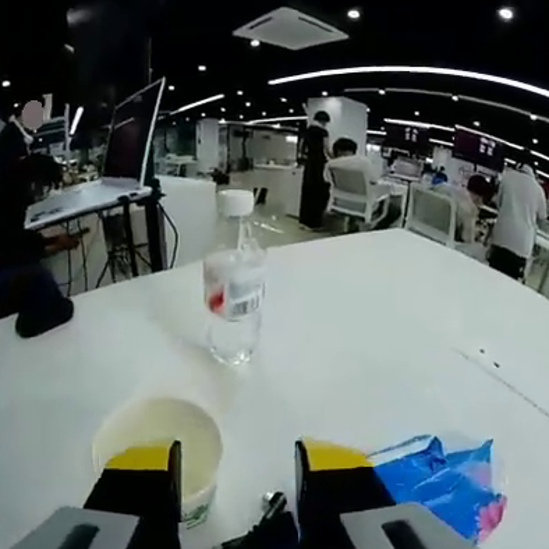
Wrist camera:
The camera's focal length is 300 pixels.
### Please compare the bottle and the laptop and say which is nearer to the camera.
the bottle

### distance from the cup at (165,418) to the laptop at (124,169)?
about 24.7 in

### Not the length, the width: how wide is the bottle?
about 2.2 in

